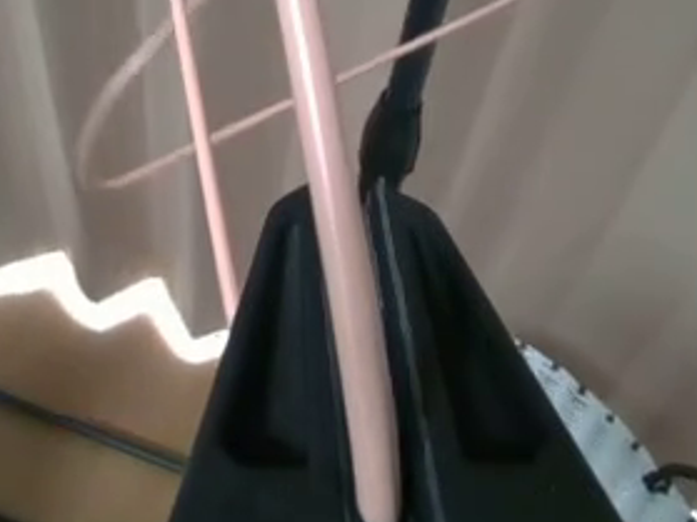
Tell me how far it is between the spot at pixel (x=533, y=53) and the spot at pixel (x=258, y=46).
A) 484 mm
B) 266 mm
B)
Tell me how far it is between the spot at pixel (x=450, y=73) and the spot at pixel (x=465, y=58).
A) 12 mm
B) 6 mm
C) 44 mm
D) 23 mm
D)
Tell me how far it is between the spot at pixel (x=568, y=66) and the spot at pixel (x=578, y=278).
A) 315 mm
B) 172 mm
A)
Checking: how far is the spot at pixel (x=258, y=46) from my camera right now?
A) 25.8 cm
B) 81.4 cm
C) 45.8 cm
B)
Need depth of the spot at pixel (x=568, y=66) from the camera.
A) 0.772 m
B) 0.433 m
A)
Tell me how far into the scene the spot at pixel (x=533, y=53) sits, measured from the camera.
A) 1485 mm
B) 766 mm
B)
